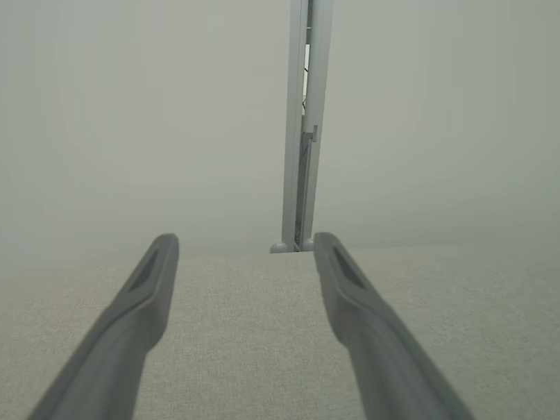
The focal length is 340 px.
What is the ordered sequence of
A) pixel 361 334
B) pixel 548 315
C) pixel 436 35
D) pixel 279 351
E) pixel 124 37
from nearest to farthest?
pixel 361 334, pixel 279 351, pixel 548 315, pixel 124 37, pixel 436 35

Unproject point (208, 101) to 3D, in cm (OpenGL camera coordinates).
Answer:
(-13.6, 20.9, -64.4)

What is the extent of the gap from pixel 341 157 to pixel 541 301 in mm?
440

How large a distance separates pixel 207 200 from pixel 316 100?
0.301 metres

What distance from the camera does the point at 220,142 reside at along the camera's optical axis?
67.7cm

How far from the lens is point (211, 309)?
0.352 metres

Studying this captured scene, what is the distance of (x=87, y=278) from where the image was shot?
414mm

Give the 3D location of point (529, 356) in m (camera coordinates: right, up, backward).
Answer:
(0.221, -0.129, -0.305)

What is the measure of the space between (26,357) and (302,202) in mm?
584

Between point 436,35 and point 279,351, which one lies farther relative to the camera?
point 436,35

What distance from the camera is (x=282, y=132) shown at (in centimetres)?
69.0

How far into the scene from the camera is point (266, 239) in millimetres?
777

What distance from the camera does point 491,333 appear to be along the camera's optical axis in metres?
0.329

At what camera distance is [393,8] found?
0.643m

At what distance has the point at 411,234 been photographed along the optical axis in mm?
831

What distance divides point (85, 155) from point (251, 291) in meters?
0.478

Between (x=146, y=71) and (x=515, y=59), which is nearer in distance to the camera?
(x=146, y=71)

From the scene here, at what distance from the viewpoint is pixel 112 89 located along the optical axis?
1.995 feet

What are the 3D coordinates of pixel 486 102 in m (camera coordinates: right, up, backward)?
(0.429, 0.224, -0.733)

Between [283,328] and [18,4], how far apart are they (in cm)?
67.7

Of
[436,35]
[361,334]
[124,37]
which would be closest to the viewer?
[361,334]

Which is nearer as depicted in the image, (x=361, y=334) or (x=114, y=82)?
(x=361, y=334)

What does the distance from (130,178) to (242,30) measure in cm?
35.5
